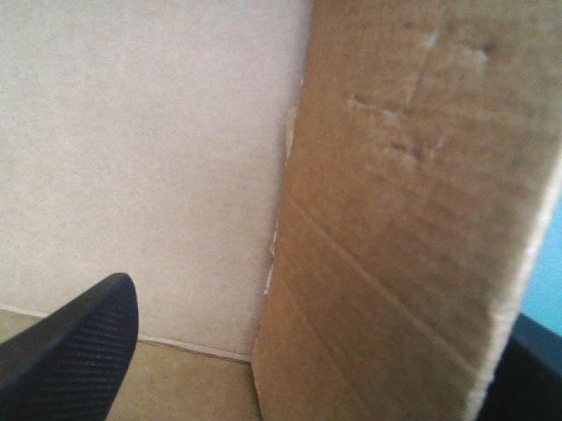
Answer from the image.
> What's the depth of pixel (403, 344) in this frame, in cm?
About 9.4 cm from the camera.
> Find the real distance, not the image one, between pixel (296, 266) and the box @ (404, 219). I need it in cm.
Somewhere around 6.2 cm.
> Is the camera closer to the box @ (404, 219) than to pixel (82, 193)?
Yep.
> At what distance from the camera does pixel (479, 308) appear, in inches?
Looks like 3.0 in.
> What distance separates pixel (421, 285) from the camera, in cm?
9.0 cm, roughly.
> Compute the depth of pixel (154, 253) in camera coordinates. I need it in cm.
It's 19.1 cm away.
